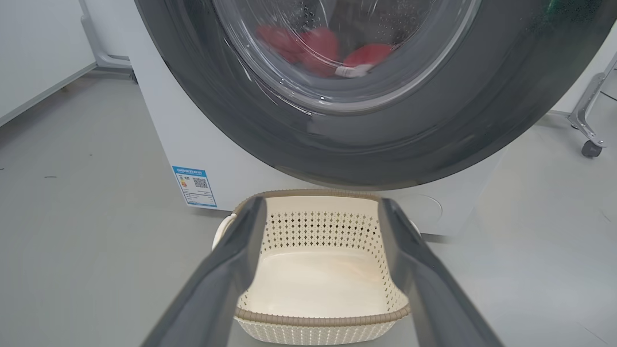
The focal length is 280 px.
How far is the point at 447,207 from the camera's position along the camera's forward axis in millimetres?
510

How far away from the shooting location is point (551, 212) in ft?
2.199

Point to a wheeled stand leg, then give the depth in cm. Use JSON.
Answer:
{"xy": [591, 148], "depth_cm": 85.3}

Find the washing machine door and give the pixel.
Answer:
[504,102]

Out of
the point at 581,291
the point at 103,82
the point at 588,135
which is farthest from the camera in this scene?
the point at 103,82

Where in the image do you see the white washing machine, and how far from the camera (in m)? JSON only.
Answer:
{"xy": [190, 143], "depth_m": 0.511}

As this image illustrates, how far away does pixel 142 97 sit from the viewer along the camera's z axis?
106.4cm

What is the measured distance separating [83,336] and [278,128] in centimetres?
45.1

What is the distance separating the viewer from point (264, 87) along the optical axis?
38.5 cm

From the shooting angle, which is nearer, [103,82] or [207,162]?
[207,162]

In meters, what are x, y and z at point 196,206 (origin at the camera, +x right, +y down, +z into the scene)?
(-0.243, 0.072, 0.629)

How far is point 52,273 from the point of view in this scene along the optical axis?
20.83 inches

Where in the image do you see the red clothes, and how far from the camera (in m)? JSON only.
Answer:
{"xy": [315, 48], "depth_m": 0.436}

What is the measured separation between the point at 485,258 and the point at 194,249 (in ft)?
1.977

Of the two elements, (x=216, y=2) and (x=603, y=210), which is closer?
(x=216, y=2)

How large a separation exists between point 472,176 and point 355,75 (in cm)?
25.8

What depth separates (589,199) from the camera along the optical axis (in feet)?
2.329

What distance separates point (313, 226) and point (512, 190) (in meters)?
0.589

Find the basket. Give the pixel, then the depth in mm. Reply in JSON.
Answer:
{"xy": [315, 319], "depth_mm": 336}

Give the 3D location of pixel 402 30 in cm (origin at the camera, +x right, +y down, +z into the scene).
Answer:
(12.7, -19.4, 37.3)

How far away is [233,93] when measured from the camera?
0.401 metres

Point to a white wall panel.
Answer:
(11, 44)

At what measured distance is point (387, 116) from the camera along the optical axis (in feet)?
1.243
